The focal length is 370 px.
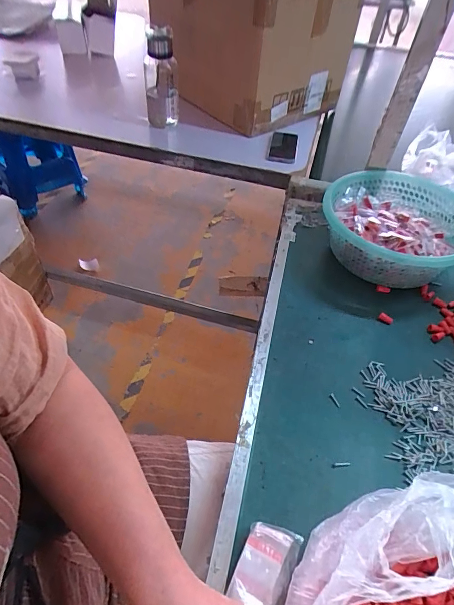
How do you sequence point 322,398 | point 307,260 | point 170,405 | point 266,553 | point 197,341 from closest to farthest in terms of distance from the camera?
1. point 266,553
2. point 322,398
3. point 307,260
4. point 170,405
5. point 197,341

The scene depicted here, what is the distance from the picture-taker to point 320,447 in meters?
0.481

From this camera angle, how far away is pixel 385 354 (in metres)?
0.576

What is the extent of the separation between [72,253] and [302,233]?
1.425 m

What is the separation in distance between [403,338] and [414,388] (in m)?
0.092

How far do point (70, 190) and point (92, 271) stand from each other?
0.601 metres

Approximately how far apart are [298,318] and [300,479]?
255 mm

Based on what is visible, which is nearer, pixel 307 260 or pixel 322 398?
pixel 322 398

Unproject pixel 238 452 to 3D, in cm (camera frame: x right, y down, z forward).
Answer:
(1.4, 19.0, 47.1)

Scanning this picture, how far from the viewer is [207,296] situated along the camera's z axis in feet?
5.506

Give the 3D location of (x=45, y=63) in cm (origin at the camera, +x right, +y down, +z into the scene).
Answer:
(-67.7, -89.0, 138.9)

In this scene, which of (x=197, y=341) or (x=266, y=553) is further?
(x=197, y=341)

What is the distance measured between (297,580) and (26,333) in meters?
0.322

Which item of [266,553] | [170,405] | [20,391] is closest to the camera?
[20,391]

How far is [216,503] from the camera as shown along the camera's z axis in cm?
44.7

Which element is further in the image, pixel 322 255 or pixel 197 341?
pixel 197 341

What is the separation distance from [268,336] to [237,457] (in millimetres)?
199

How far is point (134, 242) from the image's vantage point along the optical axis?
6.315 feet

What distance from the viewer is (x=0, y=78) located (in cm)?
130.7

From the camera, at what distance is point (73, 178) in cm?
201.1

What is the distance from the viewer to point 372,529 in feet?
1.056

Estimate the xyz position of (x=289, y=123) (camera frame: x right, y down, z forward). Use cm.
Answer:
(18.7, -53.7, 111.8)

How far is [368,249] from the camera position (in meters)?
0.616
